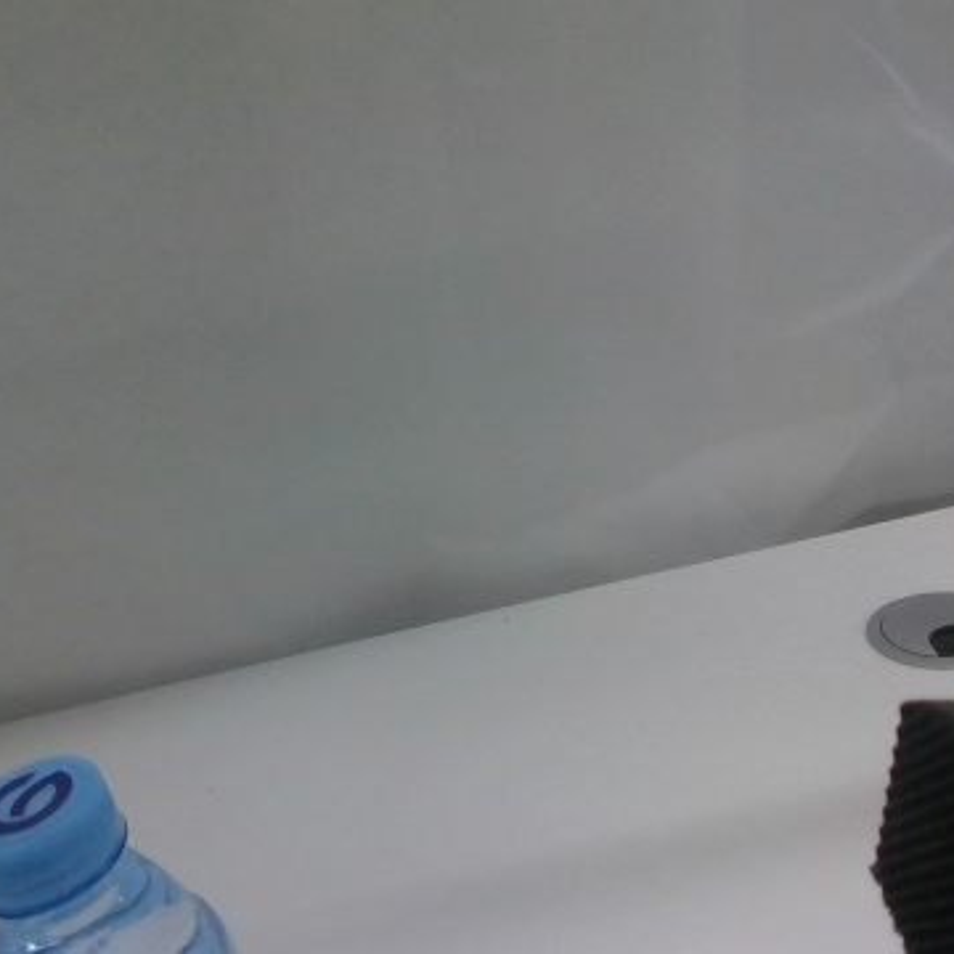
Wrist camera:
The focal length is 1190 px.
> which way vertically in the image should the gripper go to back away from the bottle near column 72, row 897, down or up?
Up
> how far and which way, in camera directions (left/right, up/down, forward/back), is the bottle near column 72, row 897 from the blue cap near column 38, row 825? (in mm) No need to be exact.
Right by 7 mm, down by 13 mm, back by 1 mm
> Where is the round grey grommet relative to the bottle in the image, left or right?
Right
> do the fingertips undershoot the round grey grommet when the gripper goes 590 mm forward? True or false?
False
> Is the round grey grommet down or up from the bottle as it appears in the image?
Up
